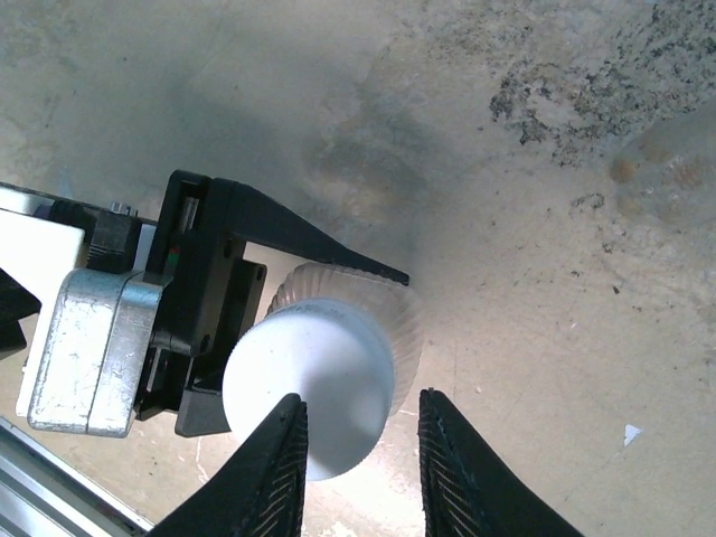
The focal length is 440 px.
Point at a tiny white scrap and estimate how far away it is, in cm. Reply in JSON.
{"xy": [632, 431], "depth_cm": 27.8}
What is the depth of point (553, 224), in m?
0.29
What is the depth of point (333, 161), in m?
0.31
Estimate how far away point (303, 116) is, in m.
0.32
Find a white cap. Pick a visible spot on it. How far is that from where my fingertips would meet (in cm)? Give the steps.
Where the fingertips would meet: pixel (365, 415), depth: about 9.6 cm
White cap: pixel (319, 349), depth: about 10.4 cm
Forward = object depth - fingertip depth = 10.4 - 9.6 = 0.8 cm
Right of the fingertips: about -1.1 cm
Down from the fingertips: about -1.3 cm
Straight-line distance = sqrt(forward^2 + right^2 + down^2) = sqrt(0.8^2 + (-1.1)^2 + (-1.3)^2) = 1.9 cm
